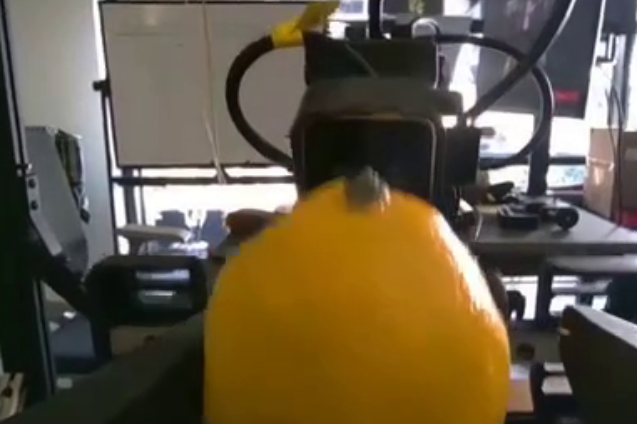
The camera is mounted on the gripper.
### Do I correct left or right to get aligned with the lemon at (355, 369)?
Going by the photo, left.

